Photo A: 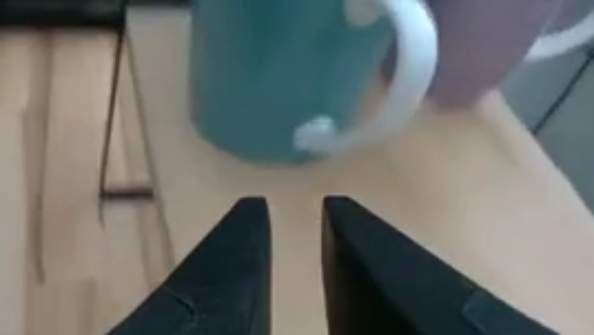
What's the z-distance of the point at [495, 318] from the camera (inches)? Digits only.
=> 2.8
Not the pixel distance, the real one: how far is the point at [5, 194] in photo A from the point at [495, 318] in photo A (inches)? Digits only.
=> 17.0
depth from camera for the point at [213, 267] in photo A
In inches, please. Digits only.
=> 3.2
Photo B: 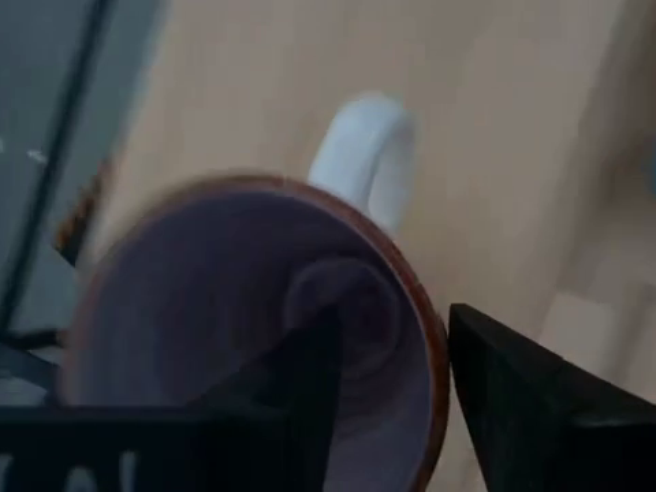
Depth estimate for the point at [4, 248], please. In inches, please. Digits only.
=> 57.3
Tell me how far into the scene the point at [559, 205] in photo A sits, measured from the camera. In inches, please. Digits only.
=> 13.4
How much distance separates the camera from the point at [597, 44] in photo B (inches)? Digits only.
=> 6.5
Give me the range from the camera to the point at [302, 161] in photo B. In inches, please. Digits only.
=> 7.8
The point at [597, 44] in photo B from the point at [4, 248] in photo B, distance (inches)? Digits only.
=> 67.2
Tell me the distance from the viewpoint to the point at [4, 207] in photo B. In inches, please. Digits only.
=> 57.5
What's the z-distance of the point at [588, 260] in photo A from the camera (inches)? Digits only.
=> 12.5
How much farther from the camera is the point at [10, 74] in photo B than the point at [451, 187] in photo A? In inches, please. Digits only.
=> 44.5
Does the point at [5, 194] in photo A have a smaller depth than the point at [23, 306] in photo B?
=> Yes
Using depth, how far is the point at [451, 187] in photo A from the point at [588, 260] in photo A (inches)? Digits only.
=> 2.5
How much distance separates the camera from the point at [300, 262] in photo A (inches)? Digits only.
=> 10.9
